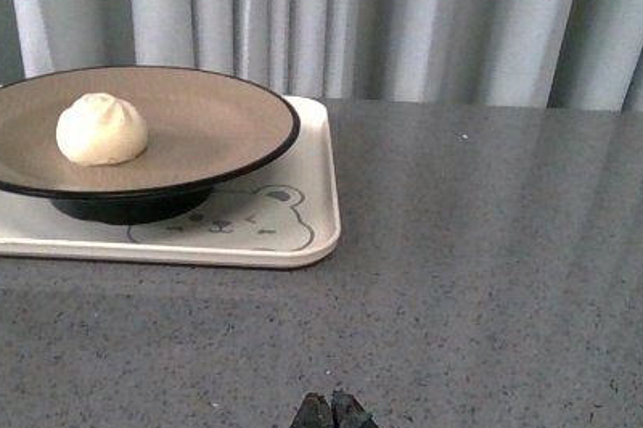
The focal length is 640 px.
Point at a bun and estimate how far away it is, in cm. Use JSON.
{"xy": [100, 129], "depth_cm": 40.6}
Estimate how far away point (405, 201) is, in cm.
44.9
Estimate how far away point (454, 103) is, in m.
0.65
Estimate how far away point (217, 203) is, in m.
0.43
